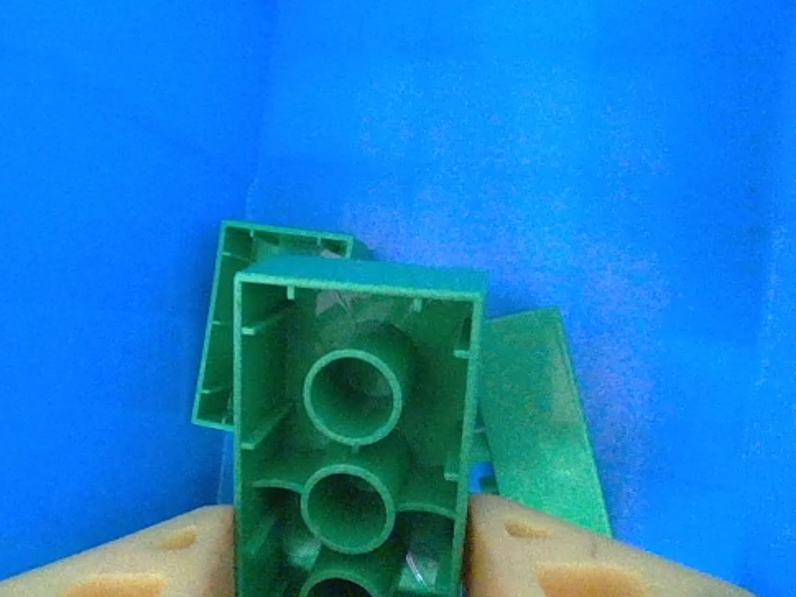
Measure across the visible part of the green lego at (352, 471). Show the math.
Actual span ≈ 3.1 cm
Edge pixels: (236, 471), (467, 471)
Span in pixels = 467 - 236 = 231 px
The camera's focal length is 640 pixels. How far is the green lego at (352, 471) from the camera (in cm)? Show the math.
Depth = focal length × actual span / span in pixels = 640 × 3.1 / 231 = 8.6 cm
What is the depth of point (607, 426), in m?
0.151
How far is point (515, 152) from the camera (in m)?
0.158
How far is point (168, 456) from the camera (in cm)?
14.0
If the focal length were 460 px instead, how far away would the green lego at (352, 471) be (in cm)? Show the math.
Depth = focal length × actual span / span in pixels = 460 × 3.1 / 231 = 6.2 cm
